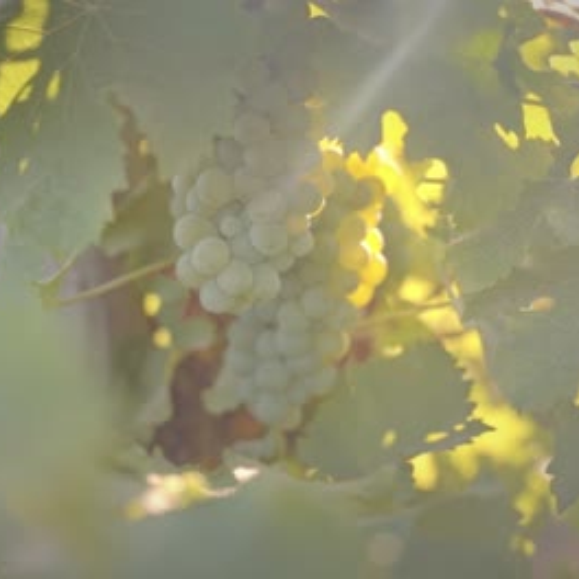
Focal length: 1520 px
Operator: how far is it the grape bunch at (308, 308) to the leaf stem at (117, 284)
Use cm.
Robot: 8.9 centimetres
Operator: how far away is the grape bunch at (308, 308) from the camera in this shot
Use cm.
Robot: 64.8 centimetres
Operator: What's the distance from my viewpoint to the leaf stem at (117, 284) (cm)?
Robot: 67.6 centimetres
